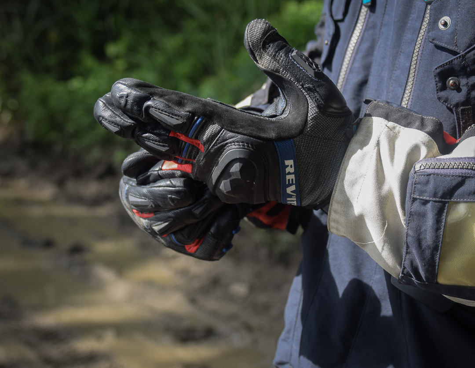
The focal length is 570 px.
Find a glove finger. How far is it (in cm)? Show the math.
Location: (184, 216)
Edge pixels: (149, 226), (224, 203)
Size in pixels = sqrt((224 - 149)^2 + (226 - 203)^2) = 78 px
Actual size ≈ 7.2 cm
Distance = focal length * actual size / size in pixels = 570 * 7.2 / 78 = 52.6 cm
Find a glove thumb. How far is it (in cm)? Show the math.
Location: (291, 71)
Edge pixels: (246, 27), (346, 114)
Size in pixels = sqrt((346 - 246)^2 + (114 - 27)^2) = 133 px
Actual size ≈ 10.7 cm
Distance = focal length * actual size / size in pixels = 570 * 10.7 / 133 = 45.9 cm
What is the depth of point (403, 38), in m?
0.502
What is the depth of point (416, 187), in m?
0.411
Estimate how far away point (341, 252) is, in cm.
52.7
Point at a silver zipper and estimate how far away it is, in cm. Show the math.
Location: (415, 59)
Edge pixels: (403, 106), (428, 5)
Size in pixels = sqrt((428 - 403)^2 + (106 - 5)^2) = 104 px
Actual size ≈ 8.9 cm
Distance = focal length * actual size / size in pixels = 570 * 8.9 / 104 = 48.8 cm
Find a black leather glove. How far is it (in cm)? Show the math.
Location: (241, 135)
Edge pixels: (94, 114), (347, 137)
Size in pixels = sqrt((347 - 94)^2 + (137 - 114)^2) = 254 px
Actual size ≈ 20.5 cm
Distance = focal length * actual size / size in pixels = 570 * 20.5 / 254 = 46.0 cm
